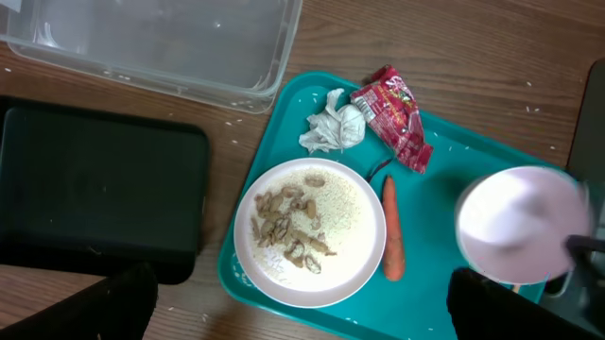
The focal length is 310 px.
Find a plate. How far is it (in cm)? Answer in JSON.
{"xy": [319, 297], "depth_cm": 38.7}
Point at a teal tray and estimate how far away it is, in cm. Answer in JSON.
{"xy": [395, 310], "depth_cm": 40.7}
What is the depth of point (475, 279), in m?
0.083
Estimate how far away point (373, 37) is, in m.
0.390
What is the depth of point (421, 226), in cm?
40.2
